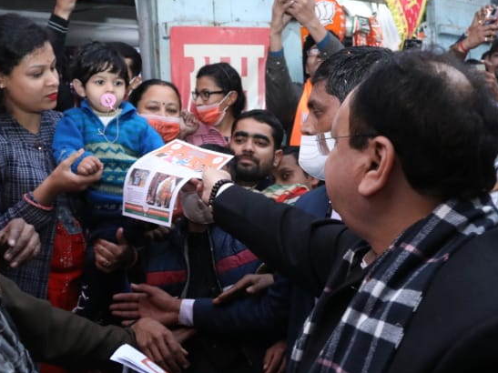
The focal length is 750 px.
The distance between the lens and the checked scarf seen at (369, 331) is 0.93m.
